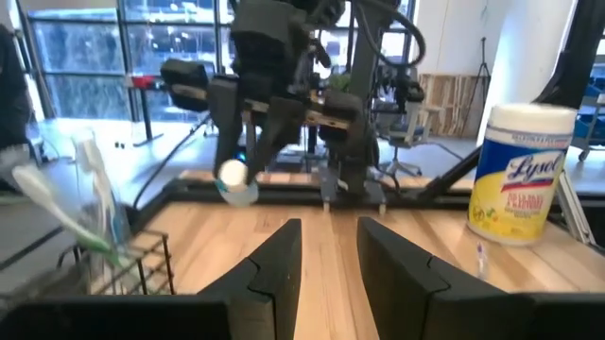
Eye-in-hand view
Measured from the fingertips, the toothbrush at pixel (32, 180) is 0.243 m away.
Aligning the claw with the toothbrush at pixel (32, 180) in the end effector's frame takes 0.214 m to the left and 0.027 m down.
